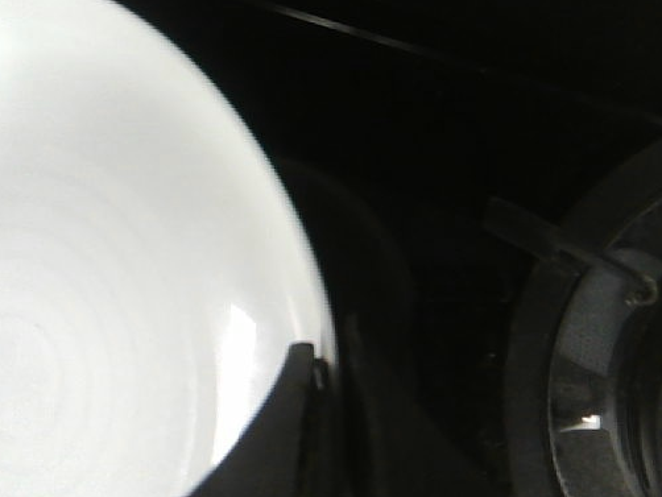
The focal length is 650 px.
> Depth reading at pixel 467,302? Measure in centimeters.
Pixel 467,302 lies at roughly 20.8 cm from the camera.
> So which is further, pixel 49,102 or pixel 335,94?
Of the two, pixel 49,102 and pixel 335,94, the farther is pixel 335,94.
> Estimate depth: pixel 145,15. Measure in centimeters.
The z-distance from the camera to pixel 145,15 is 23.4 cm.
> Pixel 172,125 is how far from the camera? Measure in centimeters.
The camera depth at pixel 172,125 is 13.2 cm.
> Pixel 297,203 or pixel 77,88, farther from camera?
Between pixel 297,203 and pixel 77,88, the one lying at greater depth is pixel 297,203.
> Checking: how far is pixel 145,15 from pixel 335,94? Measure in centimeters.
The direct distance between pixel 145,15 and pixel 335,94 works out to 7.8 cm.
